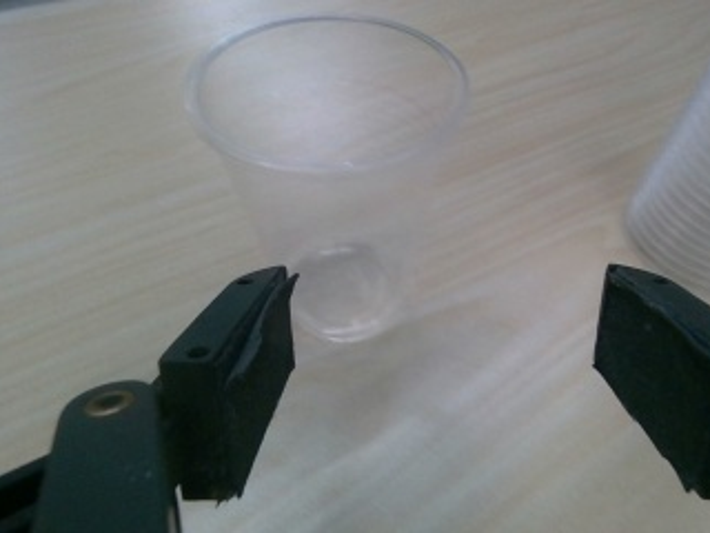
Which one is deeper in the image, the point at (555, 278) or the point at (3, 509)?
point at (555, 278)
distance from camera to the point at (185, 391), in mm? Number only.
69
Determine whether the point at (491, 354) or the point at (584, 154) is closer to the camera.
point at (491, 354)
